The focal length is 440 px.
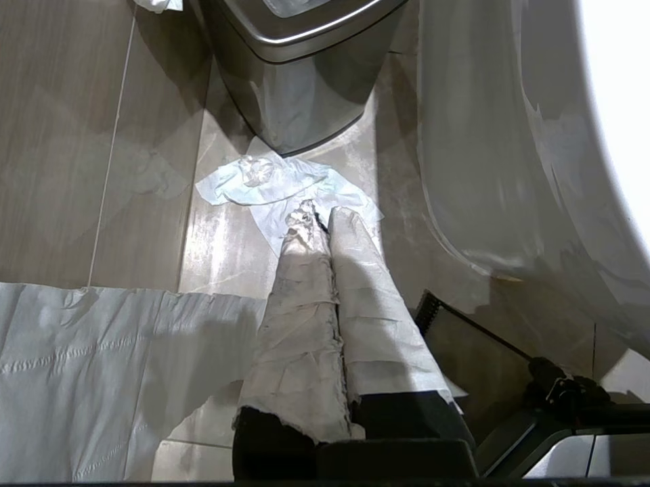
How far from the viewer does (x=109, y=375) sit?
0.192 metres

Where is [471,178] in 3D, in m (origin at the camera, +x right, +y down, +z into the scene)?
(0.207, -0.094, 0.650)

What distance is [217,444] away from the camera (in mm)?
631

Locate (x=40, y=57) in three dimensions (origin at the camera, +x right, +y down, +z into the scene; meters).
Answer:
(-0.190, -0.125, 0.276)

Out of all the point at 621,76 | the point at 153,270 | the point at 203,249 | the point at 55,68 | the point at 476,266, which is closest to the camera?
the point at 621,76

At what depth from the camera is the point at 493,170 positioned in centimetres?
58.5

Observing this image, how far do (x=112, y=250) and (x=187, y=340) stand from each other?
16.2cm

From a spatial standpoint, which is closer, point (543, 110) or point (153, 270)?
point (543, 110)

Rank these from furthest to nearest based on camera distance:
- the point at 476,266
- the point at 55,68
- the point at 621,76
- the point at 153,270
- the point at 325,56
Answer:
the point at 476,266 > the point at 153,270 > the point at 325,56 > the point at 55,68 > the point at 621,76

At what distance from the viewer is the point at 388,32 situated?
484mm

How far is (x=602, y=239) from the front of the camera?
0.276 meters

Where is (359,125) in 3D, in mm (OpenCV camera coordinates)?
(57, -202, 761)

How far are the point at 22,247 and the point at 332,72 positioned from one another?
1.169 feet

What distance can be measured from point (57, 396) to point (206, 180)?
0.548 m

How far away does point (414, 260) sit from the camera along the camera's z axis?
737mm

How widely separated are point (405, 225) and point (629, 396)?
440 millimetres

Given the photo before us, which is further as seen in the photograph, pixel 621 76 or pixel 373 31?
pixel 373 31

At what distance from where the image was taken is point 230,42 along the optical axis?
0.427 meters

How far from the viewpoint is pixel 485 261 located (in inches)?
28.27

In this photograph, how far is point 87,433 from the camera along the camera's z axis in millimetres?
178

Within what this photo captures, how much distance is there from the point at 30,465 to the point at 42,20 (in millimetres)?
275

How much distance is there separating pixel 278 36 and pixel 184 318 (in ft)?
0.850

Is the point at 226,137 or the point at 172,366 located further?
the point at 226,137
